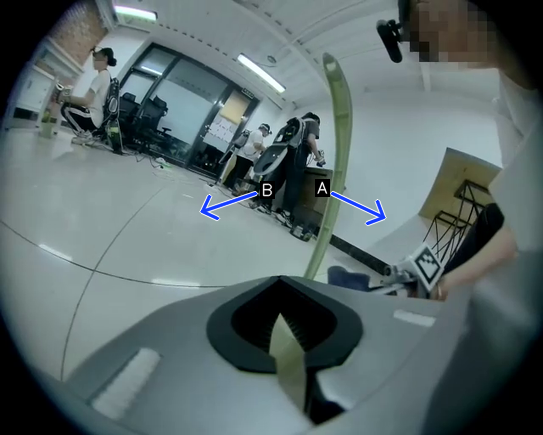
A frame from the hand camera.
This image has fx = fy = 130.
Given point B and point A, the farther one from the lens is point A.
